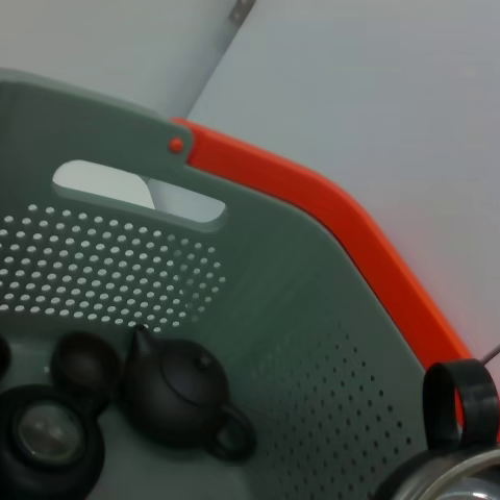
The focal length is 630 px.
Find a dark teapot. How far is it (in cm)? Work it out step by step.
Pixel: (175, 398)
Edge pixels: (179, 446), (205, 350)
Size in pixels = √((205 − 179)² + (446 − 350)²) = 99 px
True size ≈ 6.5 cm
Depth = focal length × true size / size in pixels = 630 × 6.5 / 99 = 41.4 cm
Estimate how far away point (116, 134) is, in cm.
32.9
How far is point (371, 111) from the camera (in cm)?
44.0
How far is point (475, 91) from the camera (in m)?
0.372
